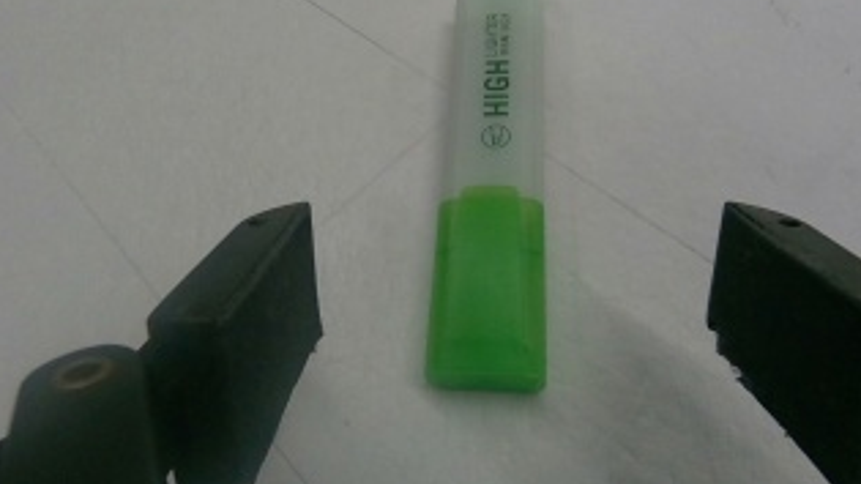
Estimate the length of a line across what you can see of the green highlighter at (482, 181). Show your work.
True size ~ 2.1 cm
Endpoints: (446, 181), (539, 181)
Apparent size = 539 - 446 = 93 px
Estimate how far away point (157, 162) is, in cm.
16.6
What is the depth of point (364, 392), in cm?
12.6
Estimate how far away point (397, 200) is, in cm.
15.1
